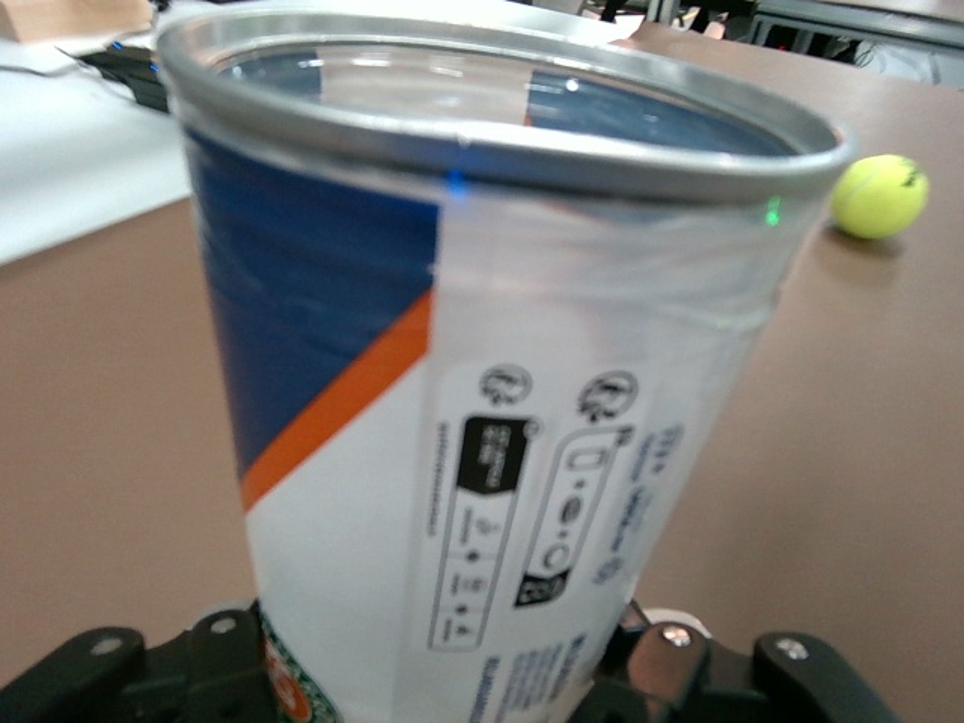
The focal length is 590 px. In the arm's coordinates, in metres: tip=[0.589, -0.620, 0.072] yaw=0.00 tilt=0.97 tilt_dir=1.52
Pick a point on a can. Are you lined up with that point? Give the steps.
Can: pixel (482, 408)
Going straight down, the gripper lands at: (447, 693)
Offset right in the image ≈ 0.004 m
Offset up in the image ≈ -0.035 m (as if seen from straight overhead; perspective puts the point's pixel above the landing spot)
Image right, in the arm's axes = (cos(yaw), sin(yaw)) = (cos(0.00), sin(0.00)) = (1.000, 0.000)
Image up, in the arm's axes = (-sin(yaw), cos(yaw)) = (0.000, 1.000)
Move = offset right × image right + offset up × image up = 0.004 × (1.000, 0.000) + (-0.035) × (0.000, 1.000) = (0.004, -0.035) m
New position = tip + move = (0.589, -0.620) + (0.004, -0.035) = (0.593, -0.655) m
Distance to move = √(0.004² + (-0.035)²) = 0.035 m
Lined up (within 0.02 m)? 0.035 ≥ 0.02, so no
